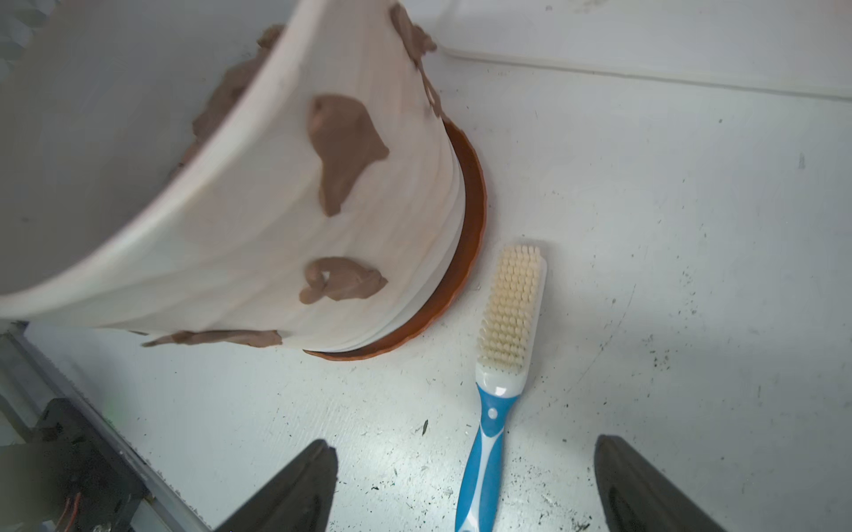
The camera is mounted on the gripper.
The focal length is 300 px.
**Ignoring left-right and up-down, how far ahead of the fingers along the gripper's pointing direction is the white-bristled brush? Report lengths in cm.**
About 9.6 cm.

**Follow the gripper's pointing line: does it get within 3 cm of the white-bristled brush? Answer yes or no.**
No.

